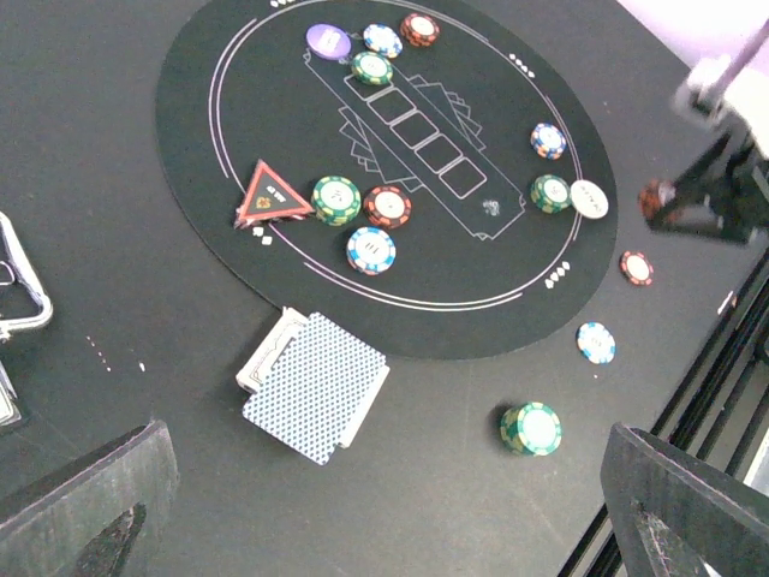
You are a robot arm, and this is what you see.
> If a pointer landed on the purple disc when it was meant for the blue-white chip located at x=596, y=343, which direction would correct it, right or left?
right
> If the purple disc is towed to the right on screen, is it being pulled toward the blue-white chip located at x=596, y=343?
yes
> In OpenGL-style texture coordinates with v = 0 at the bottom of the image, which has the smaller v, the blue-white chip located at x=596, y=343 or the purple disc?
the blue-white chip
